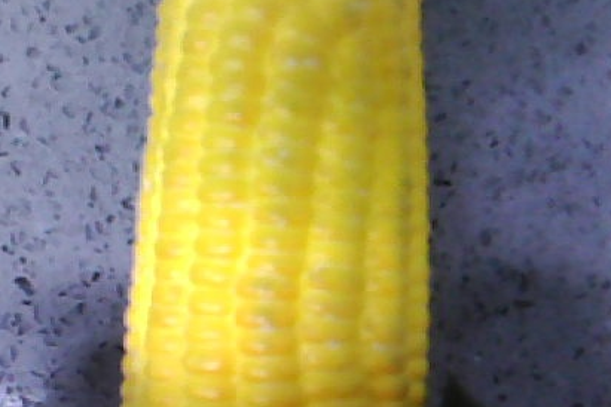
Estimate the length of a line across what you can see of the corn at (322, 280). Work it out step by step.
Physical size: about 4.5 cm
Opposite edges: (134, 275), (427, 283)
Size in the image = sqrt((427 - 134)^2 + (283 - 275)^2) = 293 px
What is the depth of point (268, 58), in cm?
10.5
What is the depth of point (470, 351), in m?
0.15
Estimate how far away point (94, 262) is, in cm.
14.7
